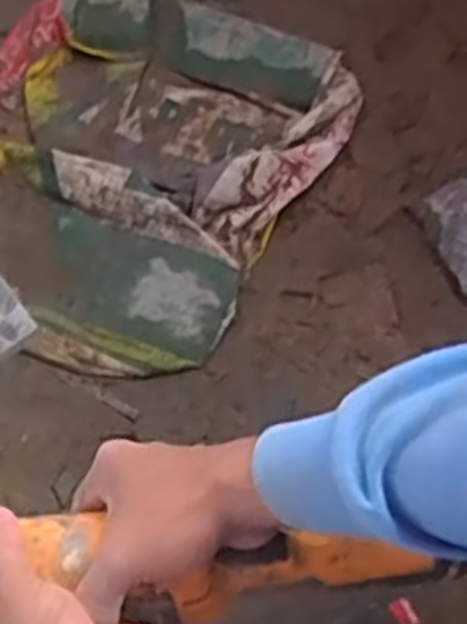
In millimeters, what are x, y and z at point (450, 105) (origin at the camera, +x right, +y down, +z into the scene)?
(206, -197, 914)

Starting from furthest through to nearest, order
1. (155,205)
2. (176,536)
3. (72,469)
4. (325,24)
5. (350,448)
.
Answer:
(325,24)
(155,205)
(72,469)
(176,536)
(350,448)

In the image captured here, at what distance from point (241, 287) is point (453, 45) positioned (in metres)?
0.367

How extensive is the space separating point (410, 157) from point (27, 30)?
39.5cm

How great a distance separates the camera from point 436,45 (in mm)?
974

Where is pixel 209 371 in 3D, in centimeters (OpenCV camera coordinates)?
(-2.0, 5.0, 79.0)

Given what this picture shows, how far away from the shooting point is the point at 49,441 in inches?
29.71

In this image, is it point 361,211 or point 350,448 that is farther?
point 361,211

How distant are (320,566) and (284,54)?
0.577 m

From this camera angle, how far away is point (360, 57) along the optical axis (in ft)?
3.039

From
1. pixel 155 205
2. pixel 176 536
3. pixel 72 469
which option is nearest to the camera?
pixel 176 536

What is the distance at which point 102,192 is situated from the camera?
2.753ft

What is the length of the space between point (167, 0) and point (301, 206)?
272 millimetres

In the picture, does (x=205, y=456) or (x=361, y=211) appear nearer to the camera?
(x=205, y=456)

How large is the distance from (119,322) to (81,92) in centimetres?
25.7

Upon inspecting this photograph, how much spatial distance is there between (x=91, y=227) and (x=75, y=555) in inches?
16.45

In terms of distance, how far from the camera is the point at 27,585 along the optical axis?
0.450 metres

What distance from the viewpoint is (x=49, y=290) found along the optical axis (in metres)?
0.827

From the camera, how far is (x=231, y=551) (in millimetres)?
472

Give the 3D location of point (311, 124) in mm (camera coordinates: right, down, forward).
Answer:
(72, -176, 888)

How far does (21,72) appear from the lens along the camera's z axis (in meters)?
0.909

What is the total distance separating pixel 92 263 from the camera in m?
0.830

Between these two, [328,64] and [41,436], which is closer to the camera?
[41,436]
